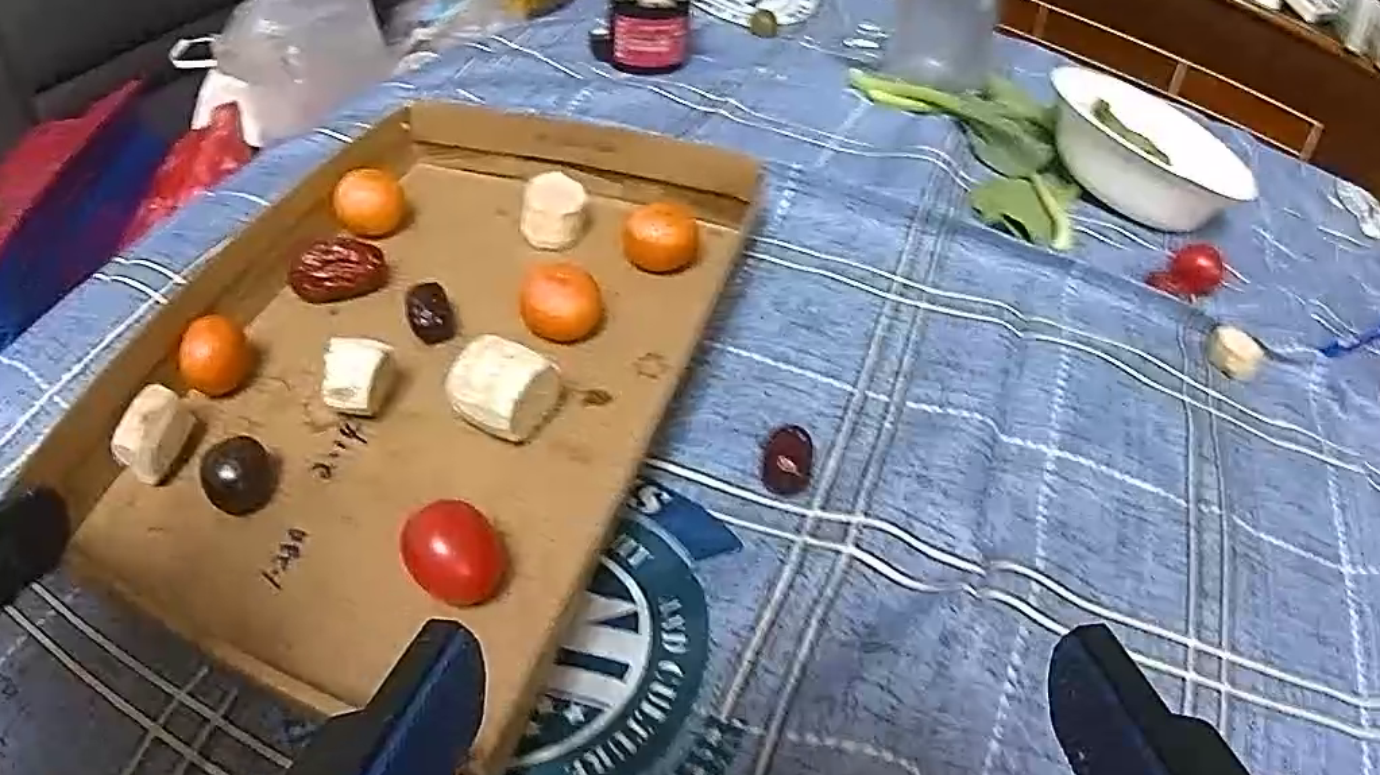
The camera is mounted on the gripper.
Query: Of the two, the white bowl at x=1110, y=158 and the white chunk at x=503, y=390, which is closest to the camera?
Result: the white chunk
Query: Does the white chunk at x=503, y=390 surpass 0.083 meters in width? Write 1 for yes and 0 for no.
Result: 0
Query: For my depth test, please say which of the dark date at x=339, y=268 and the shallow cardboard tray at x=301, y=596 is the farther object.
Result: the dark date
